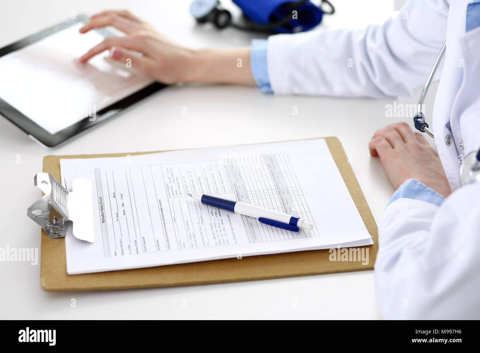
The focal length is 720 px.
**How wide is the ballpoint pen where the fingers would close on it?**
About 0.011 m.

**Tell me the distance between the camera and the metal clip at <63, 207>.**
About 0.673 m.

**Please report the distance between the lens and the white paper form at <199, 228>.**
About 0.682 m.

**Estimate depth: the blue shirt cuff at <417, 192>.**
About 0.694 m.

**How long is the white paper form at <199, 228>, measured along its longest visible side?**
About 0.280 m.

